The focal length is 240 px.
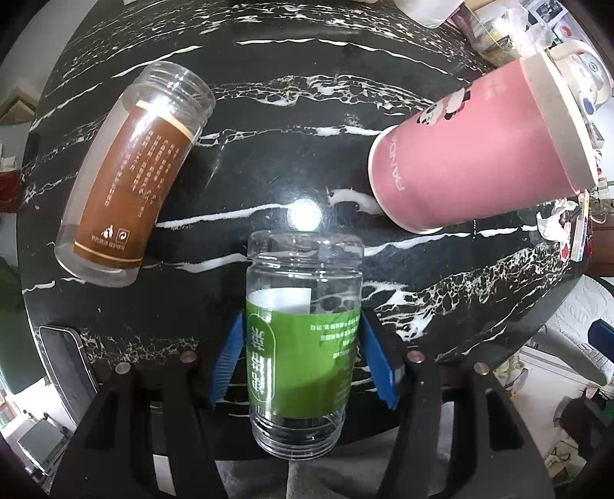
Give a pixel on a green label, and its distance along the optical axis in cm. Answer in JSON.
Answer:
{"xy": [303, 346], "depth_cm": 9.2}

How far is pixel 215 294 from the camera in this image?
0.142m

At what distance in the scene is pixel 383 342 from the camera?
8.7 centimetres

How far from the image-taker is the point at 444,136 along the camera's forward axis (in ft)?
0.287

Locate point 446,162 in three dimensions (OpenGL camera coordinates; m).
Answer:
(0.068, 0.040, -0.092)

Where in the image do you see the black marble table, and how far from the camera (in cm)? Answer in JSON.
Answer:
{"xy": [307, 115], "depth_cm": 15.0}

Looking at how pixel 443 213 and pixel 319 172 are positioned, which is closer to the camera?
pixel 443 213

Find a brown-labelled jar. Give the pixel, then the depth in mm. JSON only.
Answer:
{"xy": [131, 184], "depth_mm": 86}

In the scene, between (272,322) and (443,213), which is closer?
(272,322)

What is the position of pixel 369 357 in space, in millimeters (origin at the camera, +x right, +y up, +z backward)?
(30, -50, -96)

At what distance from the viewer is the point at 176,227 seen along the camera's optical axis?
137 mm

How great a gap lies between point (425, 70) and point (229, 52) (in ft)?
0.627

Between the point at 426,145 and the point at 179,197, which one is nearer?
the point at 426,145

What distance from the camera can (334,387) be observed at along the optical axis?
0.323ft

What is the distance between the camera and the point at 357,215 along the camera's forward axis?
156mm

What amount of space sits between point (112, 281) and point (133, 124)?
0.257 ft

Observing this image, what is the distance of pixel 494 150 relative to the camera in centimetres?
6.5

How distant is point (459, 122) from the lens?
0.076m

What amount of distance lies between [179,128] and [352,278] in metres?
0.110

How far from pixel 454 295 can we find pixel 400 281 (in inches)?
2.49
